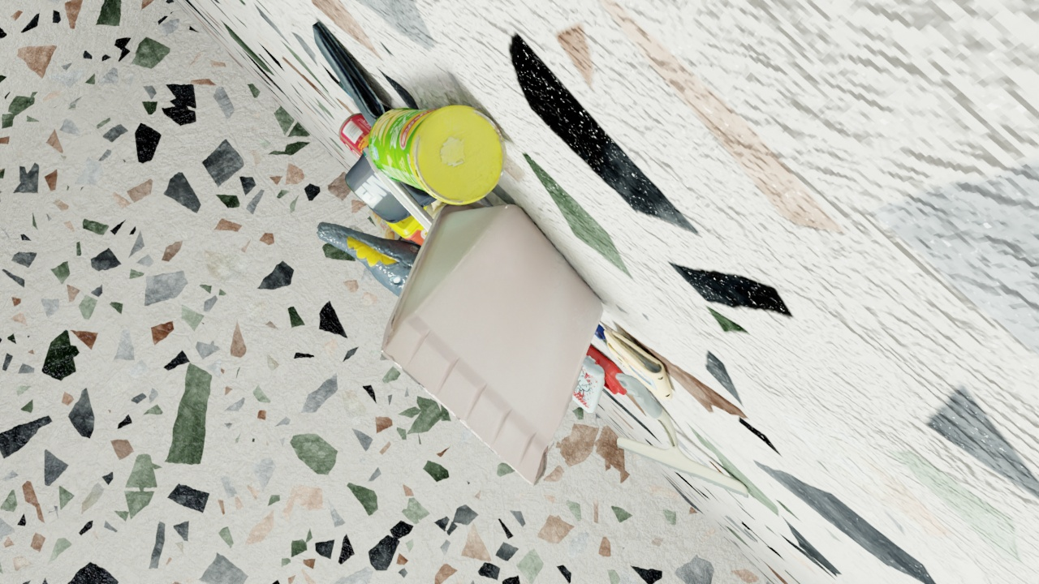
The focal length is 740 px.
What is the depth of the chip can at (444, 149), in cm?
63.5
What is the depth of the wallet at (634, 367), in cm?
86.4
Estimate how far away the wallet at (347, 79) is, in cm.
83.0
